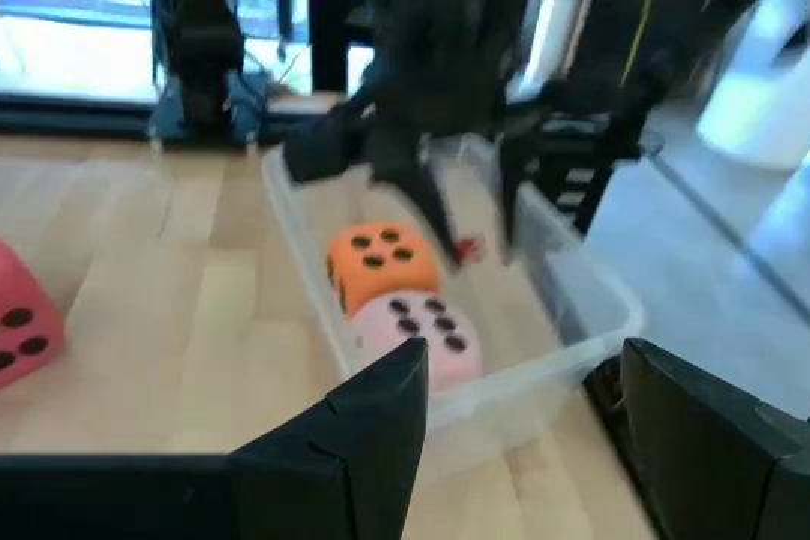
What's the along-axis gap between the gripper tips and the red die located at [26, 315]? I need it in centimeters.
22.1 cm
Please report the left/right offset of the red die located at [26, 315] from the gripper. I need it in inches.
13.3 in left
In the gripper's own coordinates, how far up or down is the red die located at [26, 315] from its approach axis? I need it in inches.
3.6 in down
